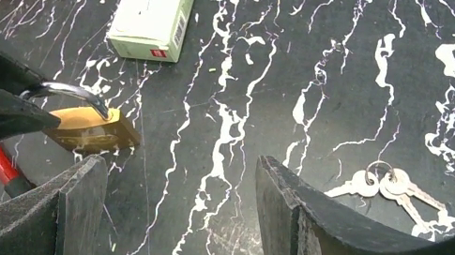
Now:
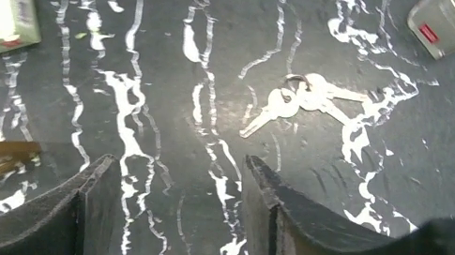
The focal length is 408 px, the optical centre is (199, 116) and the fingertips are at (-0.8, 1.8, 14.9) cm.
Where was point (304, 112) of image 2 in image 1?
[382, 198]
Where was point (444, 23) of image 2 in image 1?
out of view
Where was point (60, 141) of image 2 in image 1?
[159, 142]
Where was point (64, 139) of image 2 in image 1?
[163, 142]
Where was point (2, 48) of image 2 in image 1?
[147, 55]
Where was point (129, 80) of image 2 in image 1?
[237, 117]
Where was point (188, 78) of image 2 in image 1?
[287, 133]
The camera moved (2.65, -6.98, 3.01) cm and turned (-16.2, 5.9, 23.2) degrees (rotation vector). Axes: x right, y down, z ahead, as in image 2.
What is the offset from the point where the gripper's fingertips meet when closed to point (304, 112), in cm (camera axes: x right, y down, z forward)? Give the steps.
In image 1: (382, 198)
Lens distortion: small
Corrected for the turn = (382, 198) rotated by (16.2, -5.9, -23.2) degrees = (330, 16)
Disparity in y = 16 − 112 = -96 px
Pixels from centre = 16 − 116 = -100 px
Depth = (focal length × move down − pixels from centre × move ahead) ÷ disparity = (408 × (-6.98) − (-100) × 3.01) ÷ (-96) = (-2847.84 − (-301)) ÷ (-96) = -2546.84 ÷ (-96) = 26.5 cm
Right of the camera = (x − centre x) × depth ÷ focal length = (304 − 199) × 26.5 ÷ 408 = 6.8 cm
Down from the camera = (y − centre y) × depth ÷ focal length = (112 − 116) × 26.5 ÷ 408 = -0.3 cm
From the fingertips = (right, down, depth) − fingertips = (6.8, -0.3, 26.5) − (-0.8, 1.8, 14.9) = (7.6, -2.1, 11.6) cm
Between the fingers? no
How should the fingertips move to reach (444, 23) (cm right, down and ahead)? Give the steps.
In image 1: out of view, so can't triangulate
Depth ≈ 22.6 cm
Right of the camera = (x − centre x) × depth ÷ focal length = (444 − 199) × 22.6 ÷ 408 = 13.6 cm
Down from the camera = (y − centre y) × depth ÷ focal length = (23 − 116) × 22.6 ÷ 408 = -5.2 cm
From the fingertips = (right, down, depth) − fingertips = (13.6, -5.2, 22.6) − (-0.8, 1.8, 14.9) = (14.4, -7.0, 7.7) cm
Between the fingers? no
